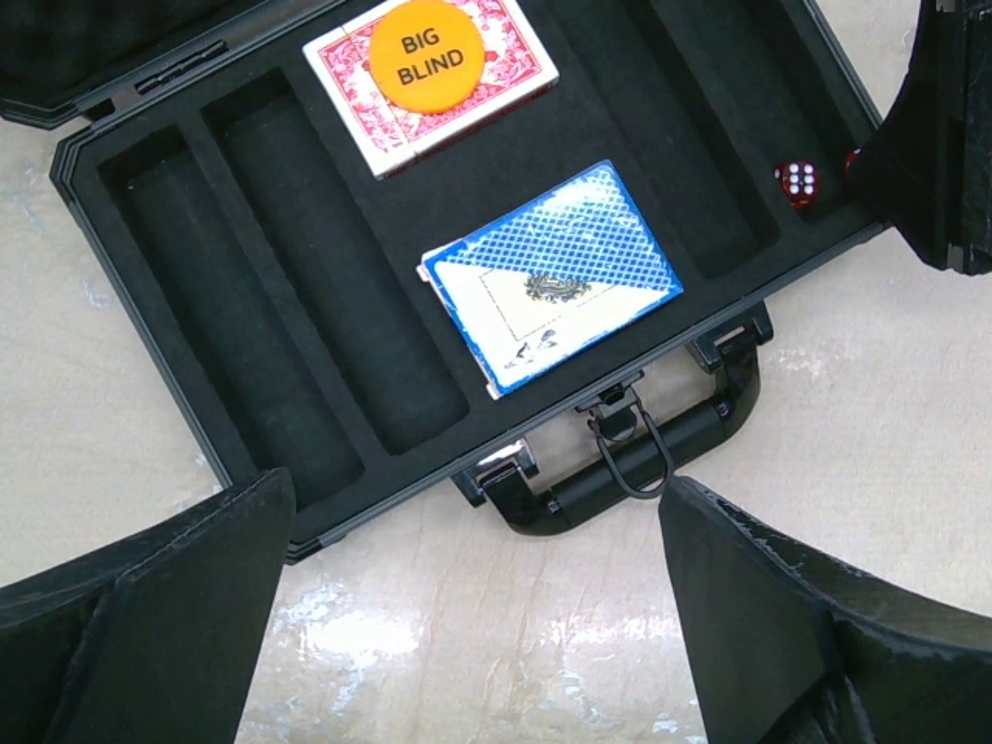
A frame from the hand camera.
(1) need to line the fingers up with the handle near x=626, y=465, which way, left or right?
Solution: right
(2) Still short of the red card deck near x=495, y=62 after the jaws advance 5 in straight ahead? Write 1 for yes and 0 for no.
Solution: 1
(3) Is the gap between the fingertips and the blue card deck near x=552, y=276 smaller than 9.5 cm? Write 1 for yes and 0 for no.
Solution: 0
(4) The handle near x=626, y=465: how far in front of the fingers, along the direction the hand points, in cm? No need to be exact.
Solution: about 10 cm
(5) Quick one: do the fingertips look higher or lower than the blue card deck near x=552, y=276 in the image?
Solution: lower
